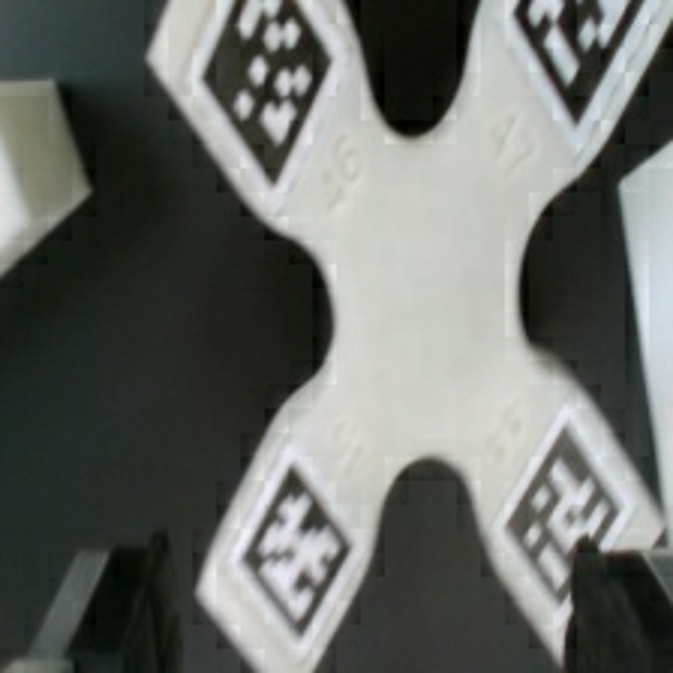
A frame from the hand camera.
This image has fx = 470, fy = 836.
When you look at this photo, can you tell me which of the two, the spot at pixel (313, 220) or the spot at pixel (404, 31), is positioned farther away from the camera that took it? spot at pixel (404, 31)
Please estimate how far the spot at pixel (310, 350) lies from the spot at pixel (190, 265). I need it in inches. Number only. 1.5
Quick one: depth of the spot at pixel (190, 265) in inches? Number only. 5.6
What's farther from the viewpoint: the spot at pixel (380, 241) or the spot at pixel (49, 34)? spot at pixel (49, 34)
Is the spot at pixel (310, 350) less than 4.3 inches out from the lens? (yes/no) no
Report the depth value at the spot at pixel (28, 347). I need it in inches. Number only. 5.8
